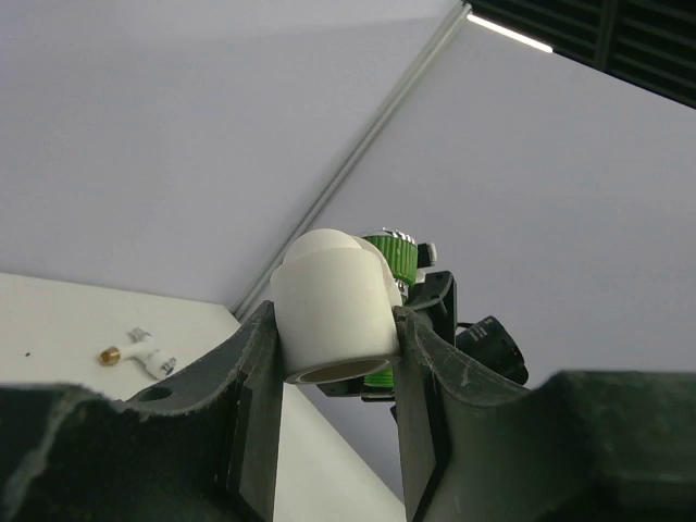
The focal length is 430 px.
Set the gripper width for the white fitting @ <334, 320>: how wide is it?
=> 3 cm.
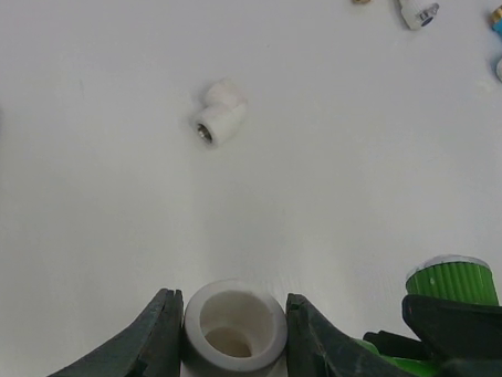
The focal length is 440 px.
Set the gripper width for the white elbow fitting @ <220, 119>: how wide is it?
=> 6 cm.
